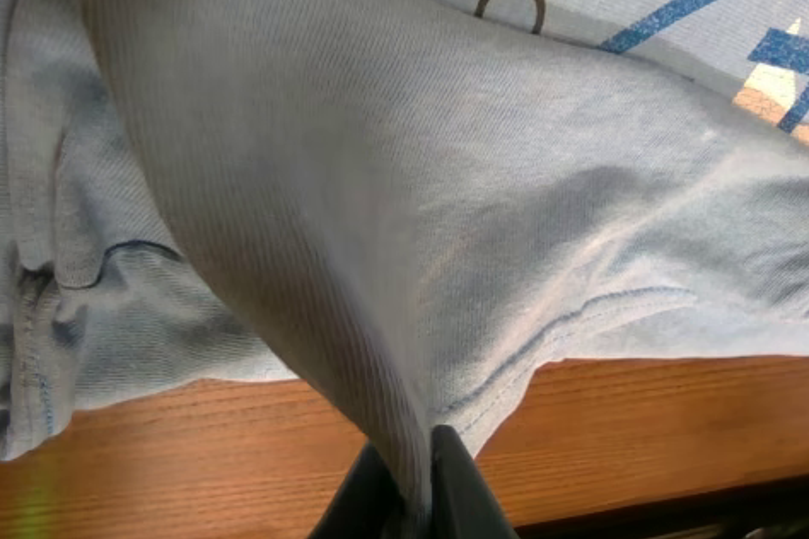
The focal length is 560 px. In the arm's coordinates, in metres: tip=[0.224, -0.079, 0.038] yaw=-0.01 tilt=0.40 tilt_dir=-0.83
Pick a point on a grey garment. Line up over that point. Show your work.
Grey garment: at (419, 208)
Where the gripper would land: (357, 259)
Error right in the image ≈ 0.014 m
Error up in the image ≈ 0.016 m
Image right, in the arm's axes = (cos(yaw), sin(yaw)) = (cos(-0.01), sin(-0.01)) = (1.000, -0.010)
Image up, in the arm's axes = (-sin(yaw), cos(yaw)) = (0.010, 1.000)
Move = error right * image right + error up * image up = 0.014 * (1.000, -0.010) + 0.016 * (0.010, 1.000) = (0.014, 0.016) m
Target = tip + move = (0.224, -0.079) + (0.014, 0.016) = (0.238, -0.063) m
Distance to move = sqrt(0.014^2 + 0.016^2) = 0.021 m
Lined up to begin with (within 0.02 m)? 0.021 >= 0.02, so no
